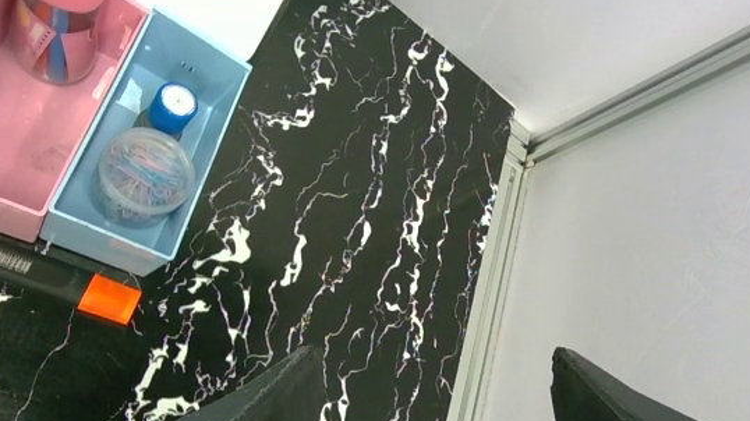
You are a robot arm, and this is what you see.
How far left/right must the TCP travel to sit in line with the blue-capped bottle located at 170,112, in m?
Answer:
left 0.187
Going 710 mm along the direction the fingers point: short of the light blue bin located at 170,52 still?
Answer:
no
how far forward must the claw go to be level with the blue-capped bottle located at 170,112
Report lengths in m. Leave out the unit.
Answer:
0.259
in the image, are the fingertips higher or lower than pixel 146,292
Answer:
lower
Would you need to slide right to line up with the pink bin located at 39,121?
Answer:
no
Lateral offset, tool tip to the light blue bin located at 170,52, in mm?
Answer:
left 202
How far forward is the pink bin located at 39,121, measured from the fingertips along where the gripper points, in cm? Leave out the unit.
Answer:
25.8
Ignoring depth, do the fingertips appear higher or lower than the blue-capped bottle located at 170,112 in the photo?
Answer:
lower
